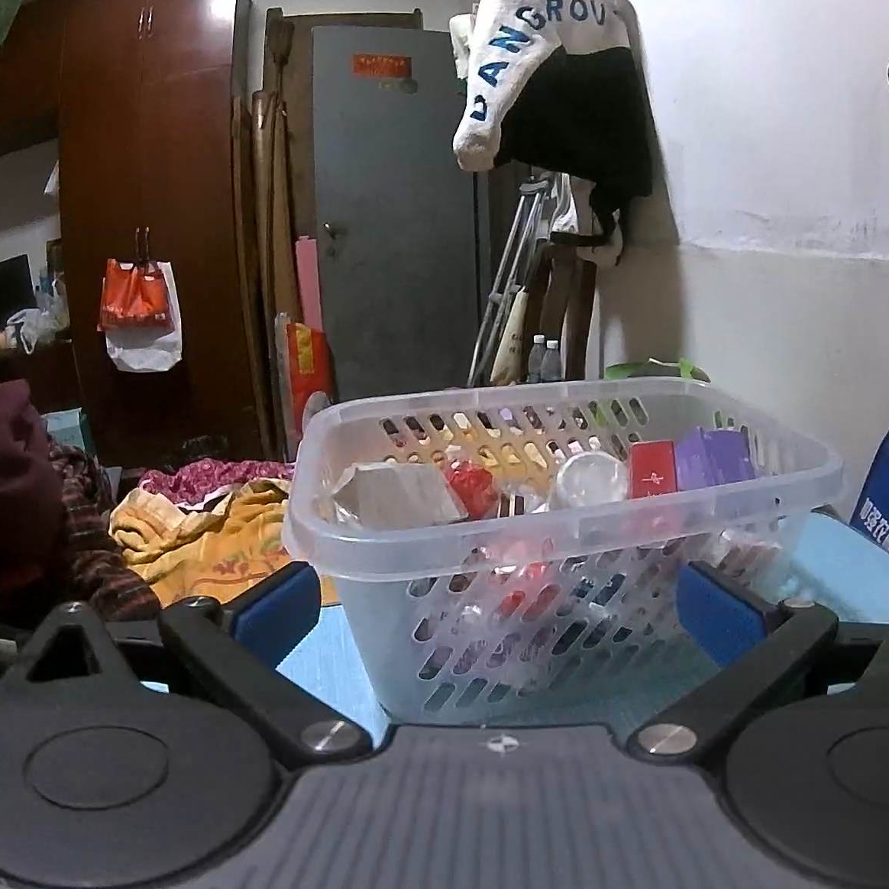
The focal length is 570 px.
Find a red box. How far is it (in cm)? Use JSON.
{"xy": [652, 469], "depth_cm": 27.6}
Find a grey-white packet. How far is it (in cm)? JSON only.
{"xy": [399, 496], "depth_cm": 29.3}
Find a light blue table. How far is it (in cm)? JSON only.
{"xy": [871, 576], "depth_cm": 37.1}
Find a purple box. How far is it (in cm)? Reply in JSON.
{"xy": [714, 454], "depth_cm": 30.2}
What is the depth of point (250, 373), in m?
2.140
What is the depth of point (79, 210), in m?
1.668
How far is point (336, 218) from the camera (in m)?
2.347
